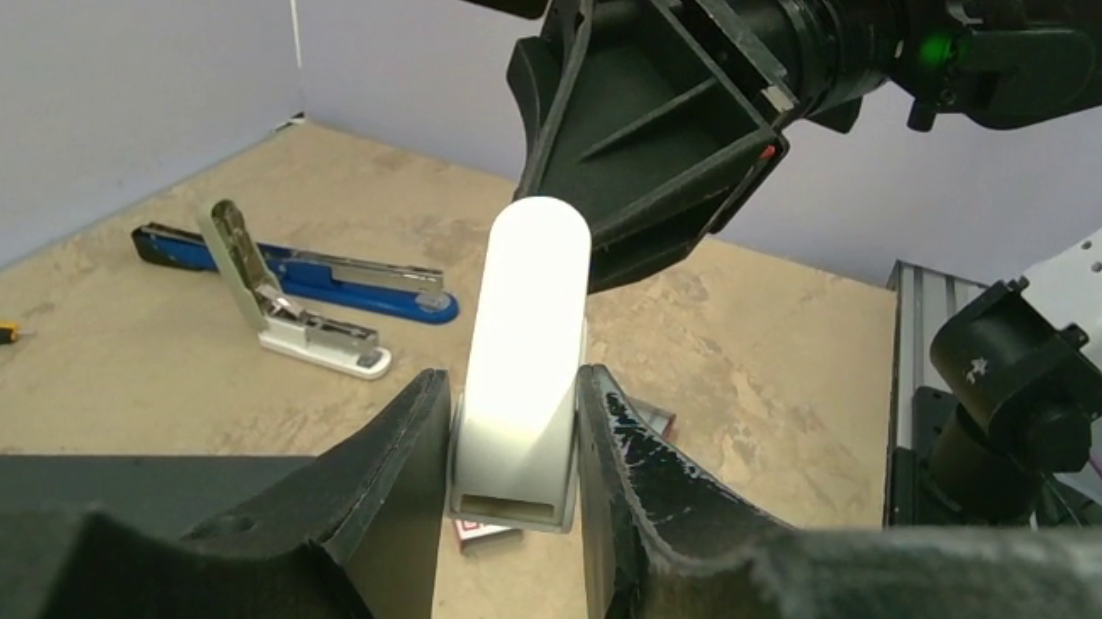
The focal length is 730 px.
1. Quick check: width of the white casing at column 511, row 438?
Best guess: 2.1 centimetres.
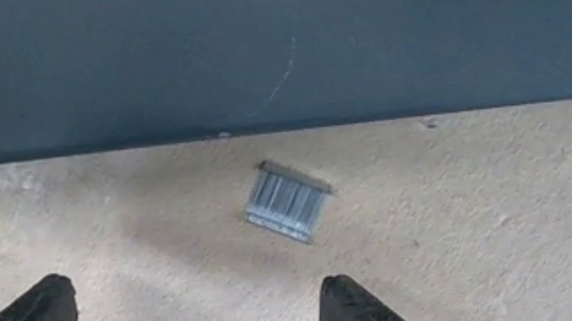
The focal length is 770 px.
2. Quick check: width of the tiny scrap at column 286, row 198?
Best guess: 1.4 centimetres.
